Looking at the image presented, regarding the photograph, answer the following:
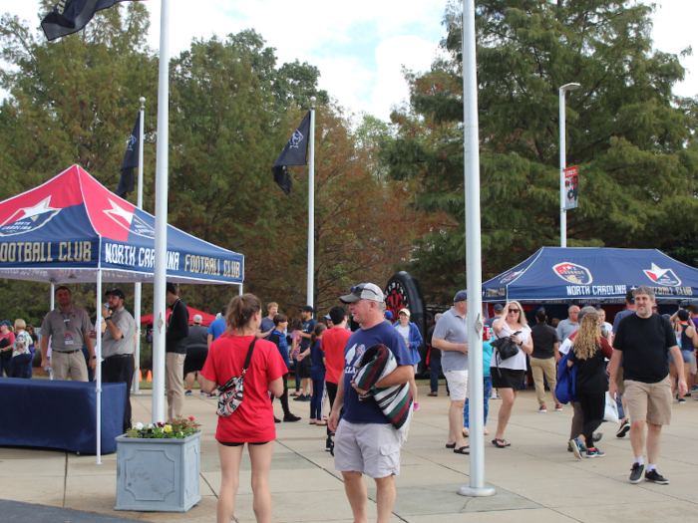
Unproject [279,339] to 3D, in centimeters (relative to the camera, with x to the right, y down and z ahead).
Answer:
(-123, 138, 1233)

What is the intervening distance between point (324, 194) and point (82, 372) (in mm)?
18106

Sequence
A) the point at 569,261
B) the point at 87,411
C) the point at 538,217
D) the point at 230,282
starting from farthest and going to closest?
the point at 538,217, the point at 569,261, the point at 230,282, the point at 87,411

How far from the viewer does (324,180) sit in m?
27.6

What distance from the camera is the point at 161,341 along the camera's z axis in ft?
22.3

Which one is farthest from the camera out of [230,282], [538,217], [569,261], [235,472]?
[538,217]

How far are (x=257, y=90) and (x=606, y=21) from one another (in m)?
14.0

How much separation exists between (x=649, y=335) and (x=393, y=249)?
25312 millimetres

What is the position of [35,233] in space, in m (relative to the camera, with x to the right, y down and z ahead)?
(-3.63, -0.32, 8.03)

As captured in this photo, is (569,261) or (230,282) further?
(569,261)

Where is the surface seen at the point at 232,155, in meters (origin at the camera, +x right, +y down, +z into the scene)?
(-4.59, -4.17, 27.39)

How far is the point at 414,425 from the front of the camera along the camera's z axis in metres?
10.7

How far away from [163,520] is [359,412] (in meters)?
2.18

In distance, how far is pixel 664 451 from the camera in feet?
28.1

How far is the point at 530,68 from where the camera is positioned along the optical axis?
24.3m

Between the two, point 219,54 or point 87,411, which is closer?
point 87,411

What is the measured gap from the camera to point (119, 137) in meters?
24.7

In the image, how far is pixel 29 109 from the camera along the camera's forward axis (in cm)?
2348

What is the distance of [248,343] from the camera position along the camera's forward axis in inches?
188

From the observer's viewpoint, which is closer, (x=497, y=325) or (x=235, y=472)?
(x=235, y=472)

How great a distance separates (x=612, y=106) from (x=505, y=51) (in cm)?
471

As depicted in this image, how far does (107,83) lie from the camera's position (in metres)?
24.0

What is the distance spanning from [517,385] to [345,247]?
19668 millimetres
